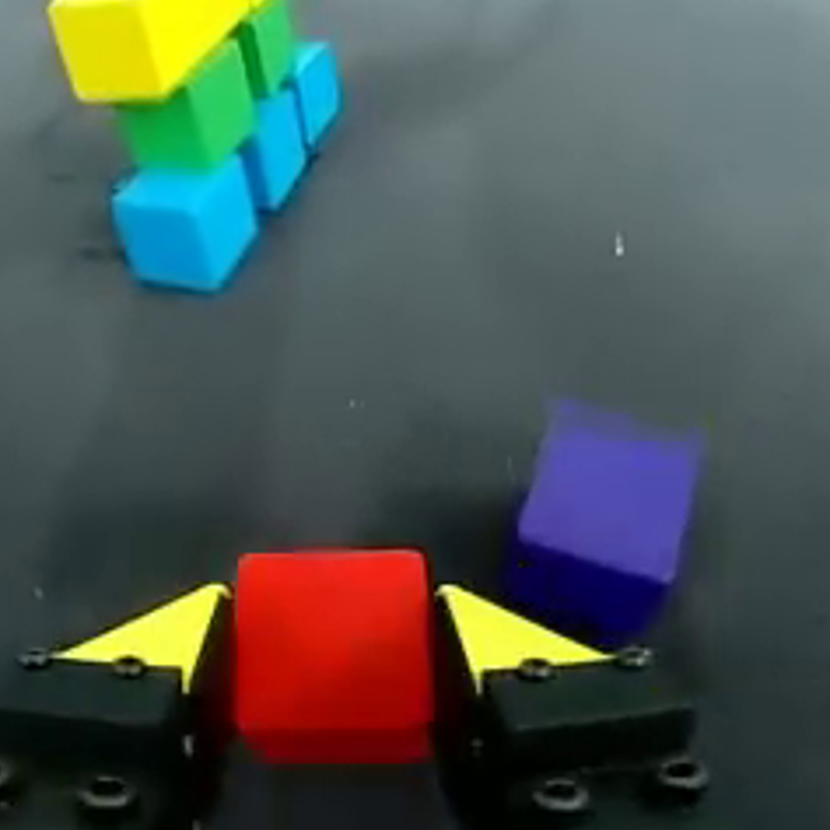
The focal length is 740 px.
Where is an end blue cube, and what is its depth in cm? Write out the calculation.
Pixel: (274, 159)
Edges: (263, 100), (283, 200)
Size in pixels = sqrt((283 - 263)^2 + (200 - 100)^2) = 102 px
Physical size ≈ 3.4 cm
Distance from the camera = focal length * physical size / size in pixels = 740 * 3.4 / 102 = 24.7 cm
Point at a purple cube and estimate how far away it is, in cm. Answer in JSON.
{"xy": [611, 502], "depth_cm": 12.4}
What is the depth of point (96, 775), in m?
0.064
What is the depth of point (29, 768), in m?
0.064
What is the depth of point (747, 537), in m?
0.143
